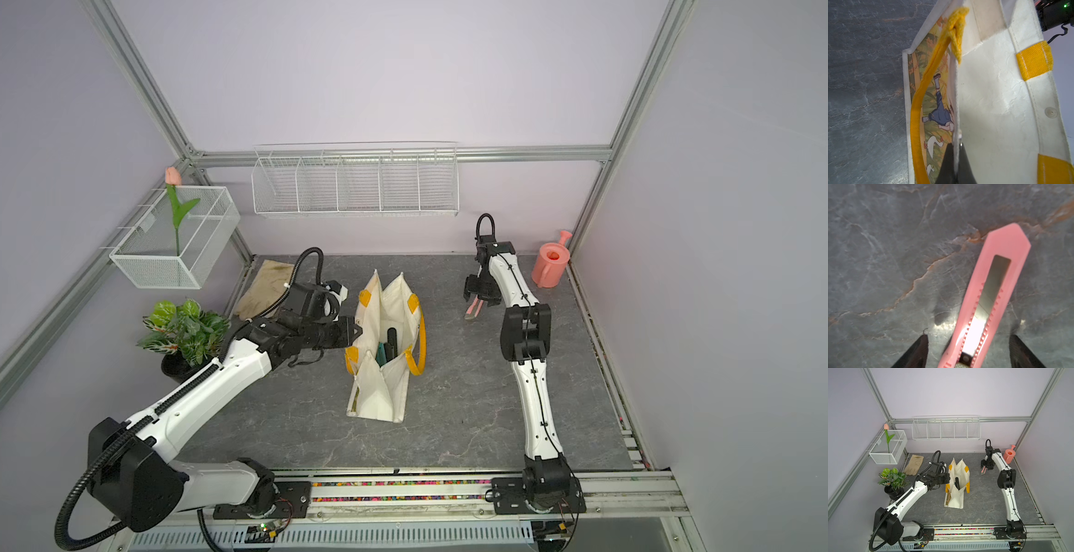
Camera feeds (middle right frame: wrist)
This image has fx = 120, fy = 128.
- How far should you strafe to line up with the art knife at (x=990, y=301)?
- 1.5 cm right, roughly.
